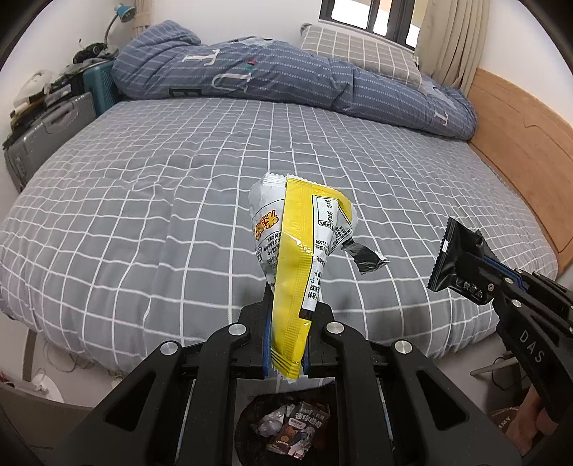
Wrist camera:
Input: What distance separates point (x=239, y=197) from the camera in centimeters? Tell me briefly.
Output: Roughly 31.6 centimetres.
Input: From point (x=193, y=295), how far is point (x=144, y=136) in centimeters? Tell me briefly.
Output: Roughly 49.7 centimetres in a straight line.
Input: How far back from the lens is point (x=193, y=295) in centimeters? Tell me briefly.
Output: It's roughly 20.2 centimetres from the lens.
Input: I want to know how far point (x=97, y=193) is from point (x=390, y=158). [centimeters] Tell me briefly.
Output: Approximately 68.5 centimetres.
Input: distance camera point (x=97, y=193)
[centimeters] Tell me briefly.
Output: Maybe 28.0 centimetres.
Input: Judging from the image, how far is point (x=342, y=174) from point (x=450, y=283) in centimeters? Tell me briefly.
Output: That's roughly 32.3 centimetres.
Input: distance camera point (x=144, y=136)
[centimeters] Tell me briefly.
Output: Somewhere near 45.5 centimetres.
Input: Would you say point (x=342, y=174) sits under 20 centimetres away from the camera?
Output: No
